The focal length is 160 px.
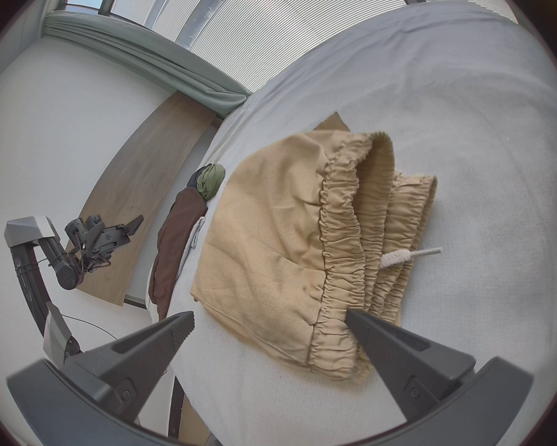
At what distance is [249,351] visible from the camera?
0.139 meters

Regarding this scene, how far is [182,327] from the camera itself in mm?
71

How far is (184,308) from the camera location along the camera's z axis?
0.279 metres

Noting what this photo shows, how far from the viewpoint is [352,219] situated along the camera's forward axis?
3.60 inches

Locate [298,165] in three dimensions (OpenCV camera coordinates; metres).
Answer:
(0.019, -0.053, 0.147)

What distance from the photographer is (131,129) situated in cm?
73.7

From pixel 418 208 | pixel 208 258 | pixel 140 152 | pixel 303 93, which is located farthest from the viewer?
pixel 140 152

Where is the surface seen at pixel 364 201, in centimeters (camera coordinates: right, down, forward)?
(5.5, -1.4, 9.8)

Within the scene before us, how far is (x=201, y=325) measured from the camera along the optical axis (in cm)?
21.4

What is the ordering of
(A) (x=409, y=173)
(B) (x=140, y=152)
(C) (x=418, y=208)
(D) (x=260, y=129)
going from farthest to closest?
(B) (x=140, y=152)
(D) (x=260, y=129)
(A) (x=409, y=173)
(C) (x=418, y=208)

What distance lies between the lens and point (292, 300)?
99 mm

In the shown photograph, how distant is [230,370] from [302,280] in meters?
0.148

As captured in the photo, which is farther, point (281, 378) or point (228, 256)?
point (228, 256)

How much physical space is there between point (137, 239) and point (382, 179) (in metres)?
1.012

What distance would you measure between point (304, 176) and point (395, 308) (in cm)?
11.7

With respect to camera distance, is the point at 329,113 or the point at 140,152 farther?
the point at 140,152

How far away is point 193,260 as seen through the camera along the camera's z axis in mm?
349

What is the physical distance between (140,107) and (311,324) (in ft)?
4.863

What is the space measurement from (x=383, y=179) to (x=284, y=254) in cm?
8.8

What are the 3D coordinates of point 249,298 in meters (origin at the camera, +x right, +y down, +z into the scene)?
(-0.021, 0.056, 0.114)

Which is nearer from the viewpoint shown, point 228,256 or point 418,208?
point 418,208

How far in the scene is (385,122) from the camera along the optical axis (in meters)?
0.147
